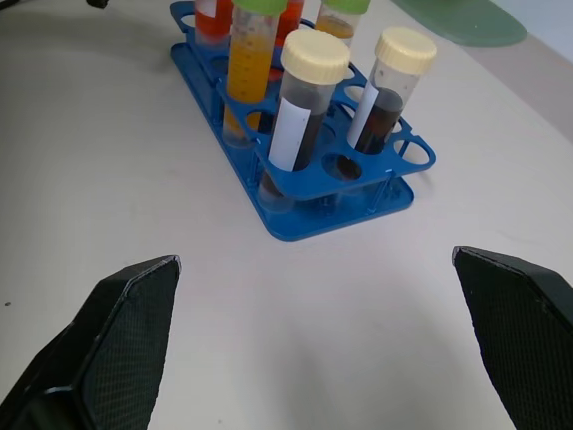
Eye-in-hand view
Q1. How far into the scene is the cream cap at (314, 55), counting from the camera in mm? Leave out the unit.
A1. 190

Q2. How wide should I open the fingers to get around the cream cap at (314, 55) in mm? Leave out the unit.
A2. 33

